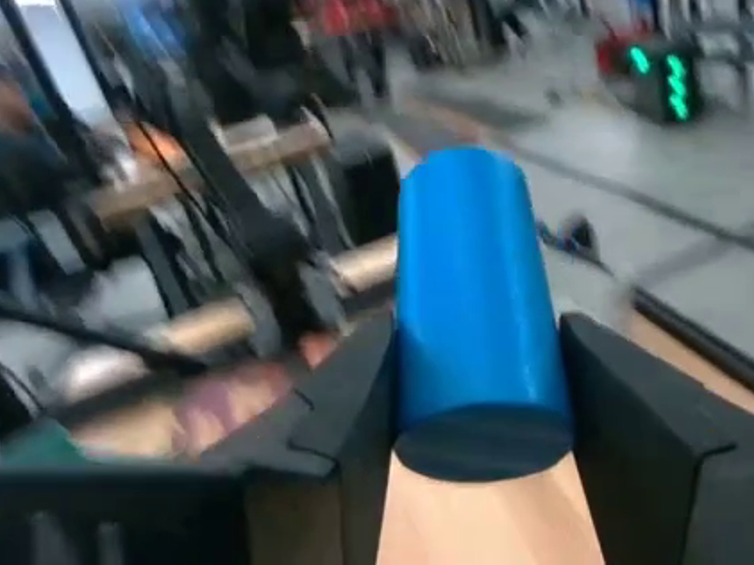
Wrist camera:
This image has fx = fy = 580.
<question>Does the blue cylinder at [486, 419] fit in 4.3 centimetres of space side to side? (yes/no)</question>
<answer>yes</answer>
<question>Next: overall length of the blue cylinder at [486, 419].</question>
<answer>Around 6.4 centimetres, longest side.</answer>
